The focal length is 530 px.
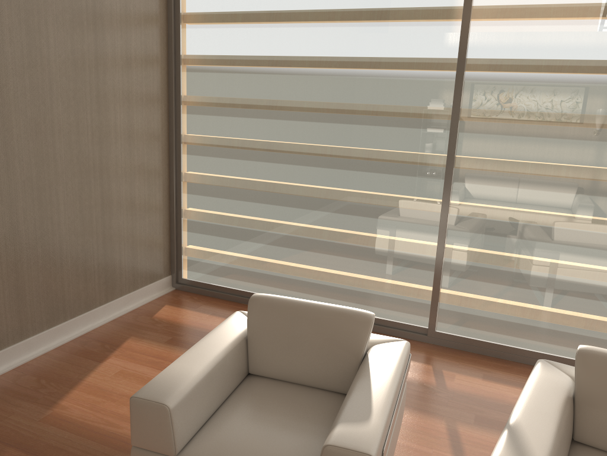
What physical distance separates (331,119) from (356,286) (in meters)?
1.22

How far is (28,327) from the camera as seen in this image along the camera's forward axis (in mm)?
3232

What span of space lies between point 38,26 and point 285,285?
7.81 feet

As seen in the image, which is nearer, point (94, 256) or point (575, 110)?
point (575, 110)

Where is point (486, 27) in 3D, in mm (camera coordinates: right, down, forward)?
(1108, -1212, 3175)

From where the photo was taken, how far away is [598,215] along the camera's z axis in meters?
3.14

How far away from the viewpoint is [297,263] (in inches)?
159

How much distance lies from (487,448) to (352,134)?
211 cm

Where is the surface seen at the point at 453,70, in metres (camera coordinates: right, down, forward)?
(0.95, -0.99, 3.32)

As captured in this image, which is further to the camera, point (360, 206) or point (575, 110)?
point (360, 206)

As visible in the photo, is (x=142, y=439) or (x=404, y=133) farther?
(x=404, y=133)

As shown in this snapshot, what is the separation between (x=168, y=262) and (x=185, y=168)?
2.69ft

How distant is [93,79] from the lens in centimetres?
345

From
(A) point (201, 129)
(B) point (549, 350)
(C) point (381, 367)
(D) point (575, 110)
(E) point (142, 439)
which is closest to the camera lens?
(E) point (142, 439)

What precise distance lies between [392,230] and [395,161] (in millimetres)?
476

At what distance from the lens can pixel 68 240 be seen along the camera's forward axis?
3428mm

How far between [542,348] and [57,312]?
3162 millimetres

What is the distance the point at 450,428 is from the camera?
8.97 ft

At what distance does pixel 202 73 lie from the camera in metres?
4.03

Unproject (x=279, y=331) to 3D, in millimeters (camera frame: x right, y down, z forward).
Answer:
(-107, 460, 2338)

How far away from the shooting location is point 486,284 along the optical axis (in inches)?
137

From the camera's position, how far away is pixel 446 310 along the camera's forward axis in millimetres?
3615

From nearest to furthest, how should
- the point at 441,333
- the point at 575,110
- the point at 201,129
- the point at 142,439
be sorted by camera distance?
the point at 142,439 → the point at 575,110 → the point at 441,333 → the point at 201,129
